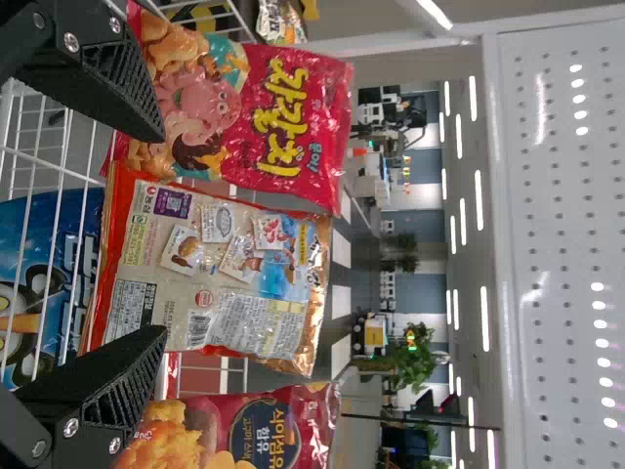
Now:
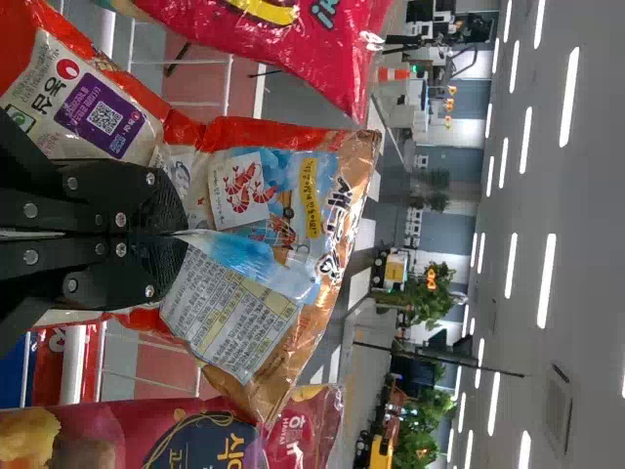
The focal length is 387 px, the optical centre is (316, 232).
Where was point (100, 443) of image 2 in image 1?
[207, 413]
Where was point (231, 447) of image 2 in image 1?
[277, 416]
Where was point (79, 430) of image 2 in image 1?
[195, 407]
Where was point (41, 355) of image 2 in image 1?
hidden
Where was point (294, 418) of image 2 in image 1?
[310, 402]
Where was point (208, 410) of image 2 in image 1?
[261, 397]
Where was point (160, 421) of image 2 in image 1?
[236, 403]
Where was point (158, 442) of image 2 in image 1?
[237, 413]
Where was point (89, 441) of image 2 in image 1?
[201, 412]
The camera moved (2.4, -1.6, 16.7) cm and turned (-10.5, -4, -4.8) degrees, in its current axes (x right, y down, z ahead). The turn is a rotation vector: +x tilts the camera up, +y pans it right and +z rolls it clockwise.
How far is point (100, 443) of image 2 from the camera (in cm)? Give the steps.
Same point in image 1: (207, 413)
Lens distortion: small
Without the rotation = (207, 413) rotated by (10.5, 4, 4.8) degrees = (231, 323)
Shift in x = 231 - 100 = 131 px
Pixels from centre = 231 - 316 = -85 px
Depth = (focal length · move right - pixels from centre · move ahead) / shift = (387 · 2.4 - (-85) · 16.7) / 131 = (928.8 - (-1419.5)) / 131 = 2348.3 / 131 = 17.9 cm
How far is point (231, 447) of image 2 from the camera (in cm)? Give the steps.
Same point in image 1: (277, 416)
Lens distortion: small
Without the rotation = (277, 416) rotated by (10.5, 4, 4.8) degrees = (294, 332)
Shift in y = 332 - 447 = -115 px
Pixels from centre = 332 - 232 = 100 px
Depth = (focal length · move down - pixels from centre · move ahead) / shift = (387 · (-1.6) - 100 · 16.7) / (-115) = (-619.2 - 1670) / (-115) = -2289.2 / (-115) = 19.9 cm
